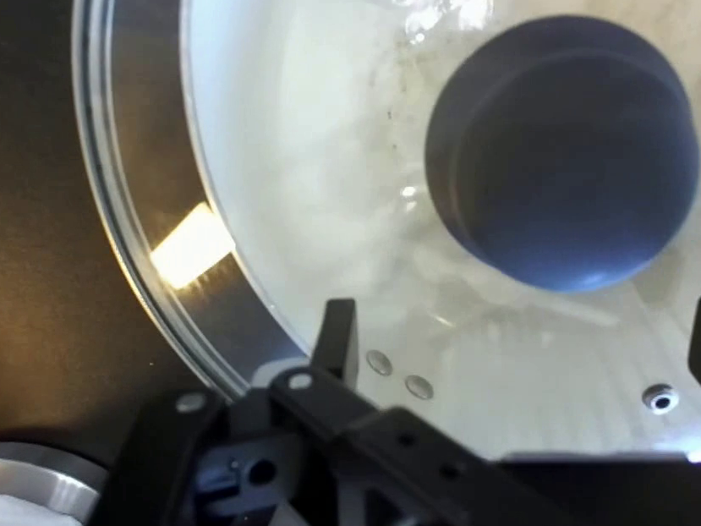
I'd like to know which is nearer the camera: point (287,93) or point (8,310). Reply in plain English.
Out of point (287,93) and point (8,310), closest to the camera is point (287,93).

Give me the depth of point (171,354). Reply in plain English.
The estimated depth of point (171,354) from the camera is 31.9 cm.

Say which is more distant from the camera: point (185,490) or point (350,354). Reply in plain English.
Of point (185,490) and point (350,354), the more distant from the viewpoint is point (350,354).

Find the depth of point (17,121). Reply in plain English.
Along the camera's viewing axis, point (17,121) is 29.0 cm out.

